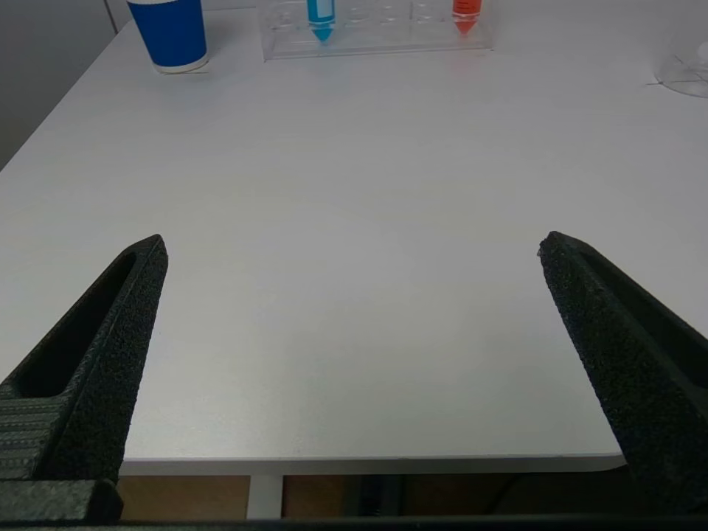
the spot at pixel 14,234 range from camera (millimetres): 325
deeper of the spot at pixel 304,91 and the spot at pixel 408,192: spot at pixel 304,91
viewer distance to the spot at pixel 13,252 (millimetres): 313
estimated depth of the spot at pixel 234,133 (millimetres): 409
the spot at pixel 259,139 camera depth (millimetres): 402
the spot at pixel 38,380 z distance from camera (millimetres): 75
